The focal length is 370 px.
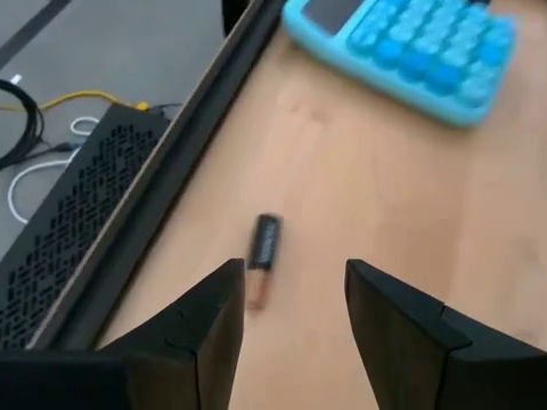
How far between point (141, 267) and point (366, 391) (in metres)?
0.129

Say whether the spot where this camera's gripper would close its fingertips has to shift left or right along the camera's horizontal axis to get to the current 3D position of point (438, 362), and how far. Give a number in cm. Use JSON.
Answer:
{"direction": "right", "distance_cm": 1.9}

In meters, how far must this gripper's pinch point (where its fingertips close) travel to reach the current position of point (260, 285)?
0.086

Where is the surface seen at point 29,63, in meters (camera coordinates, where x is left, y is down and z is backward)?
(0.900, -0.522, -1.336)

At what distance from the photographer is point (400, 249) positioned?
21.2 cm

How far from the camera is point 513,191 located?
0.237 m

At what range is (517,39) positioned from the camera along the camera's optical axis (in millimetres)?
305

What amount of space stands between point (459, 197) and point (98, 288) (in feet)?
0.697

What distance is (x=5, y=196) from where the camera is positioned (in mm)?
1106

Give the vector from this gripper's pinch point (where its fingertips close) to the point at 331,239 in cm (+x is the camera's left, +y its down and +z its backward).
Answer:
(-2.4, 0.0, -10.1)

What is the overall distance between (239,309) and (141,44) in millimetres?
1567

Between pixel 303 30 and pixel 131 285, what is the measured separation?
19.8cm

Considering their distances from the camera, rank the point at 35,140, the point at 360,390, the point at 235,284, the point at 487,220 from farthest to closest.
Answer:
1. the point at 35,140
2. the point at 487,220
3. the point at 360,390
4. the point at 235,284

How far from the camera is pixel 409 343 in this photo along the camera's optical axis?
0.069 m

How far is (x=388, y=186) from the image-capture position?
23.0cm

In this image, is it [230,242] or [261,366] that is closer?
[261,366]

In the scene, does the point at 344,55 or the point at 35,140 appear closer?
the point at 344,55

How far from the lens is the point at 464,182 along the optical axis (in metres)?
0.237

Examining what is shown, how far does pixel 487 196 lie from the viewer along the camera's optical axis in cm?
23.4

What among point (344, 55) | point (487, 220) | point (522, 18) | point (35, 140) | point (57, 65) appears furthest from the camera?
point (57, 65)

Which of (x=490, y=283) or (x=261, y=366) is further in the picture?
(x=490, y=283)

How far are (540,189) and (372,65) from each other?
0.448 feet

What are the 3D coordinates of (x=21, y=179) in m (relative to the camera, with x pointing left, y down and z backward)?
(0.791, -0.080, -1.135)

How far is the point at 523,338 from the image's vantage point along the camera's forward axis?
0.196 metres

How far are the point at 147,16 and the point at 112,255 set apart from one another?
1599 millimetres

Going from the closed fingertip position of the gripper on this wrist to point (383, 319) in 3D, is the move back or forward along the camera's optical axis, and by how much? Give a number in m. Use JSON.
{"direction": "back", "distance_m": 0.029}

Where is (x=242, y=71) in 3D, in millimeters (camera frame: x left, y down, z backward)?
(21, -89, -246)
